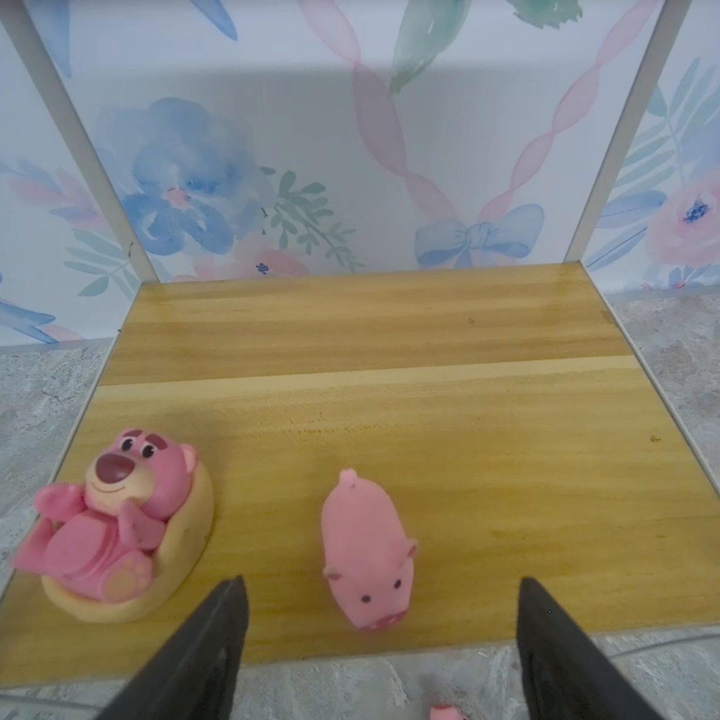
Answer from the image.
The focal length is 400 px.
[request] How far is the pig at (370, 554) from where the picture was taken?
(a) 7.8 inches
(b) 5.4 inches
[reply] (b) 5.4 inches
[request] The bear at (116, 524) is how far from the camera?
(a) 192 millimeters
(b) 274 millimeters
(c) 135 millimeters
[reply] (c) 135 millimeters
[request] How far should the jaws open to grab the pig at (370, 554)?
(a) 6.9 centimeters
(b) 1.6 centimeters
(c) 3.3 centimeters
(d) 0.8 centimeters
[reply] (c) 3.3 centimeters
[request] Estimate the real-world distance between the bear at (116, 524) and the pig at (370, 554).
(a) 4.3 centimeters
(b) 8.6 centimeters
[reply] (b) 8.6 centimeters
